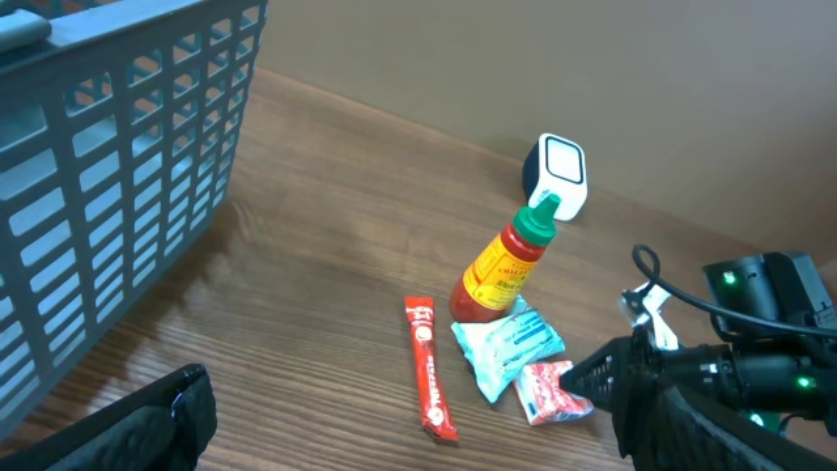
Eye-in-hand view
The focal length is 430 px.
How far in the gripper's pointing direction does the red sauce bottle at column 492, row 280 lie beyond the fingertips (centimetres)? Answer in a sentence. Along the tool axis, the red sauce bottle at column 492, row 280 sits beyond the tool tip by 29.9 centimetres.
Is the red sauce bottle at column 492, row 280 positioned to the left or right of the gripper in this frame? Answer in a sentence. Aligning the TCP with the red sauce bottle at column 492, row 280 requires a shift to the right.
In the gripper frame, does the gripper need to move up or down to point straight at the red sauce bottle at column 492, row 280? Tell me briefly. Move down.
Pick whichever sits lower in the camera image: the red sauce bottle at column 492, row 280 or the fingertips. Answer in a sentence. The fingertips are lower in the camera image.
